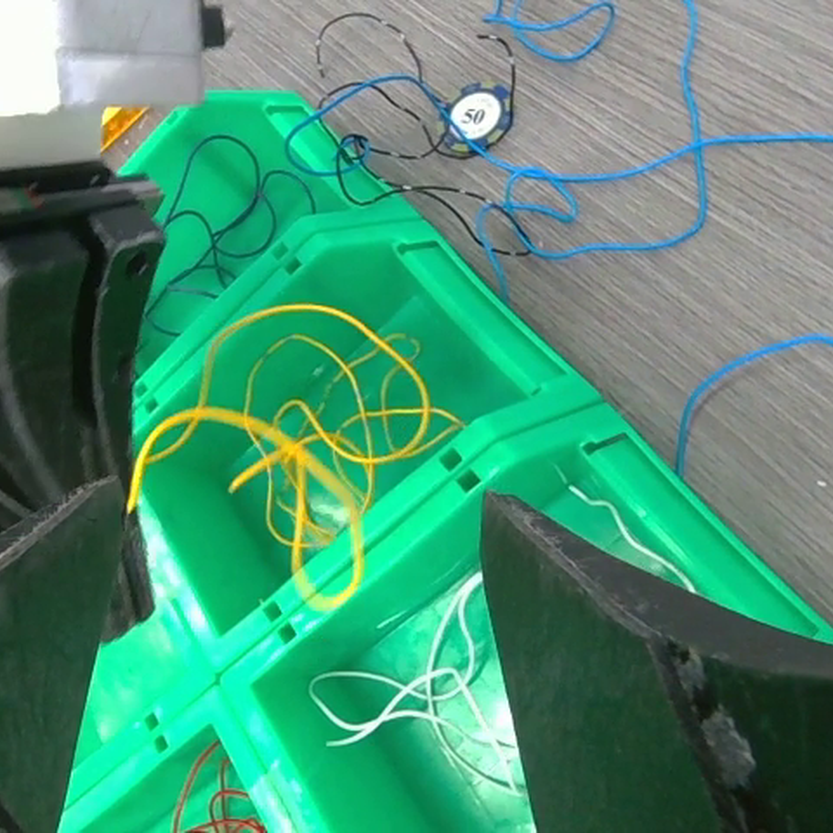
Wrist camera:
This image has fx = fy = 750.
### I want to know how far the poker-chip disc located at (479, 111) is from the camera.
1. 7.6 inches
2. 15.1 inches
2

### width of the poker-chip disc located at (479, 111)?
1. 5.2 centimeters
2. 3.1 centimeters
2

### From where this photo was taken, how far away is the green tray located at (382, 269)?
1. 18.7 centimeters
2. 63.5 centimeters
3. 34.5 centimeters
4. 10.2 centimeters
3

